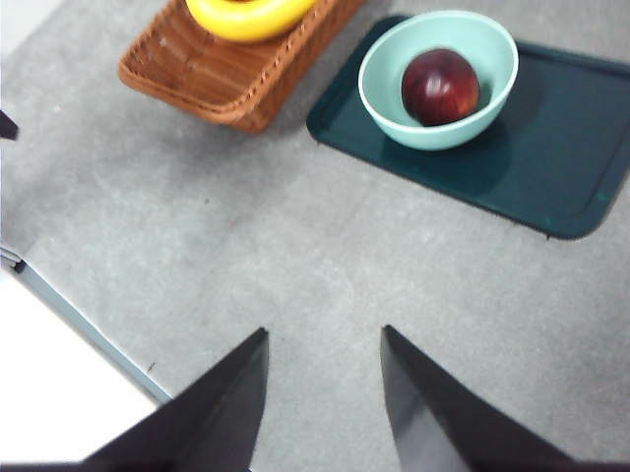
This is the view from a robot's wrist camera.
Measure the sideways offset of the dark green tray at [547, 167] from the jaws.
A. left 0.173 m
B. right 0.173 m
B
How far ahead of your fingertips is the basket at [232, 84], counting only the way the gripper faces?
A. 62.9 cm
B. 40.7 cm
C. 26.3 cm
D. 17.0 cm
B
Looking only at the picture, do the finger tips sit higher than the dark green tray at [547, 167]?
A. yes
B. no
B
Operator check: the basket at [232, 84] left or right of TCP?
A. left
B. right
A
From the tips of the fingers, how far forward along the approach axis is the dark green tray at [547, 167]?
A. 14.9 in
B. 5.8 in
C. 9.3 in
C
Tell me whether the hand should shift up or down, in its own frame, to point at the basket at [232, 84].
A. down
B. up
B
